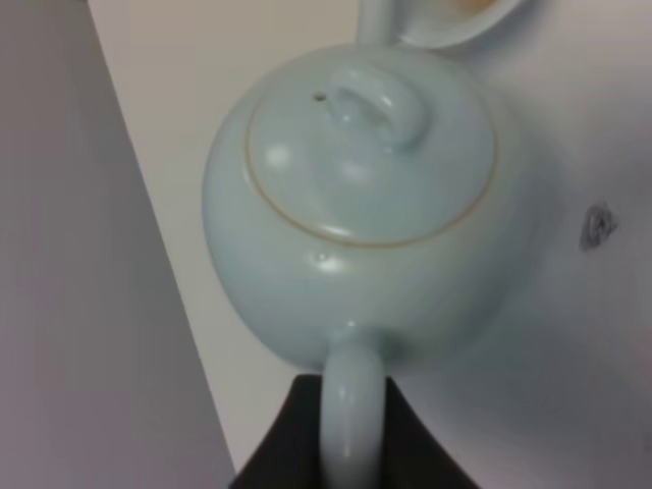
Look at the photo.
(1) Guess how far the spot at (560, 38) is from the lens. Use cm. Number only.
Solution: 18.1
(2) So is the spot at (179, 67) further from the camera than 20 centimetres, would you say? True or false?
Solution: True
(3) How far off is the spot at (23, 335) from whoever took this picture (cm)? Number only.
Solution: 36.4
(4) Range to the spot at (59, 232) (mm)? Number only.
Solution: 381
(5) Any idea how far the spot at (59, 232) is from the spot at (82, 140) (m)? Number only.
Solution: 0.060
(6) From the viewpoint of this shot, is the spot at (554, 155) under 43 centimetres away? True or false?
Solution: True
